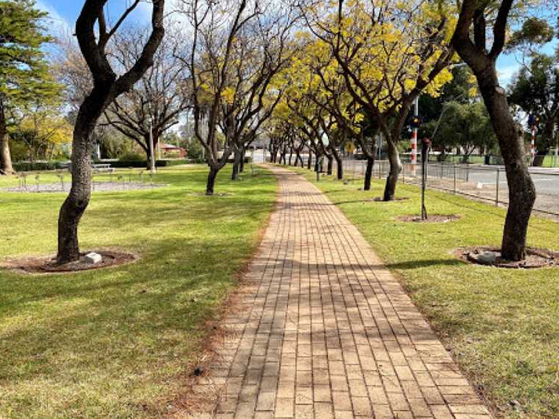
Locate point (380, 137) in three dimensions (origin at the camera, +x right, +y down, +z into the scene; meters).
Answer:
(5.97, -4.24, 27.83)

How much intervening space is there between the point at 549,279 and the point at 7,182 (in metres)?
29.5

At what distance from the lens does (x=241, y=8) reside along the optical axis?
1527cm

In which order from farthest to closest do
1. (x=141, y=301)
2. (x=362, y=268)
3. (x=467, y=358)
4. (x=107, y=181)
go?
(x=107, y=181) > (x=362, y=268) > (x=141, y=301) > (x=467, y=358)

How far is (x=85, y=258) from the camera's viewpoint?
737cm

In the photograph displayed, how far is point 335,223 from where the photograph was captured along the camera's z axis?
11638mm

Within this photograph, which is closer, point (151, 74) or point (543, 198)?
point (543, 198)

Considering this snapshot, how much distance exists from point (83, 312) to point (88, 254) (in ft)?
8.51

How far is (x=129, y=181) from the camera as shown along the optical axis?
91.2ft

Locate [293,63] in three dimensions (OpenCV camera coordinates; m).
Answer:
(0.58, -6.01, 19.55)

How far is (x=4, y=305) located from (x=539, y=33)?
14874 mm

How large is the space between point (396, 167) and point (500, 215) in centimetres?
450

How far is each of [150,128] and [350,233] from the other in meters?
34.6

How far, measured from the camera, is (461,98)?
5892cm

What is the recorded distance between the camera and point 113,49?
110 feet

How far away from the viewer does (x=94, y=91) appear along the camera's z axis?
6.78 metres

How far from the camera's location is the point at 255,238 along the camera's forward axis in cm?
951

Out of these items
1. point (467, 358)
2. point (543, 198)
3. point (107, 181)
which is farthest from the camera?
point (107, 181)

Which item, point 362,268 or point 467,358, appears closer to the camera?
point 467,358

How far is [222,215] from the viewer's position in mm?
12928

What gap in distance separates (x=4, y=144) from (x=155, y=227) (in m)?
31.3

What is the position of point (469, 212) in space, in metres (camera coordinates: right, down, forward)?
(4.99, 0.09, 12.34)

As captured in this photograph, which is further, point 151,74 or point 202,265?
point 151,74
